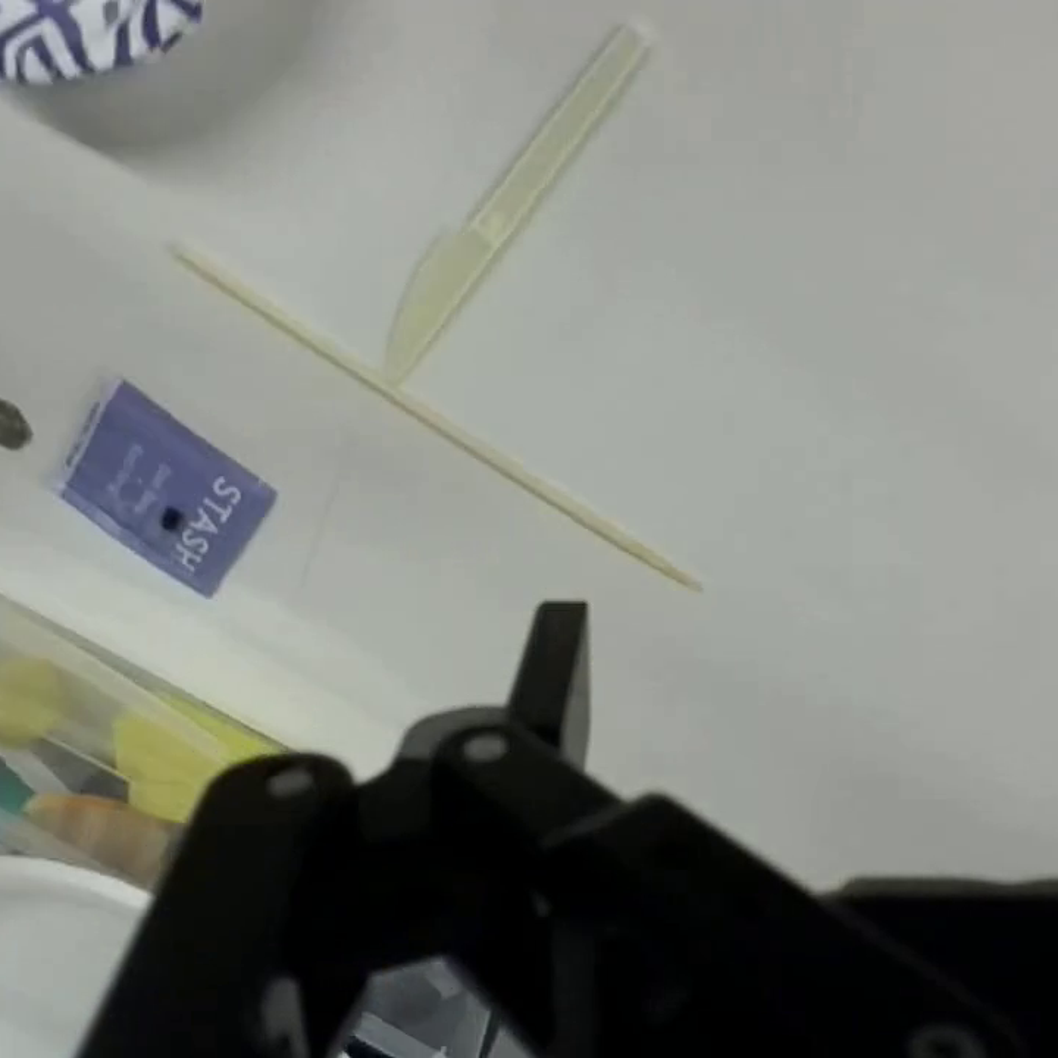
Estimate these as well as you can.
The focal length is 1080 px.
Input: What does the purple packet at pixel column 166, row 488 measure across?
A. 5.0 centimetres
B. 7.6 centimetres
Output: B
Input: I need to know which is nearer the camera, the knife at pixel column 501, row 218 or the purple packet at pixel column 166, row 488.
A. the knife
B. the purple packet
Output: A
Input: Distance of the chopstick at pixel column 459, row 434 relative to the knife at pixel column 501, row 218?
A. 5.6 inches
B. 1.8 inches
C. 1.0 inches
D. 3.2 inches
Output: D
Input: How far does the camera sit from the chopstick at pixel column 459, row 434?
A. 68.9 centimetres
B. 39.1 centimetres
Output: B
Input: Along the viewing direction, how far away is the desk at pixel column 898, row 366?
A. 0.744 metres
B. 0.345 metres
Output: B
